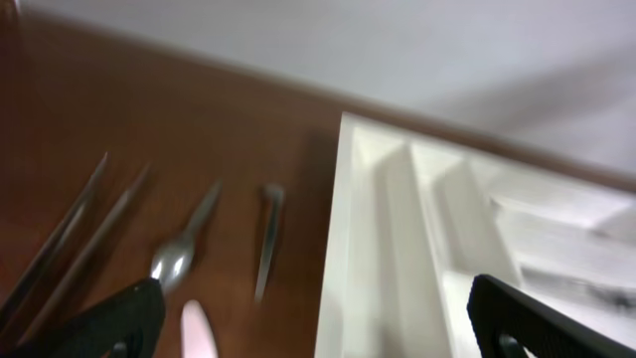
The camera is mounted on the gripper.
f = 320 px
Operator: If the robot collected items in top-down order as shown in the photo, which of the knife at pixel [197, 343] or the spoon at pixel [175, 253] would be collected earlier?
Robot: The spoon
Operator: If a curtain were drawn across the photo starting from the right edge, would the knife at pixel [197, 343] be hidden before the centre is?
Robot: No
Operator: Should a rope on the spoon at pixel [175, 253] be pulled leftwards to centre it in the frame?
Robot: No
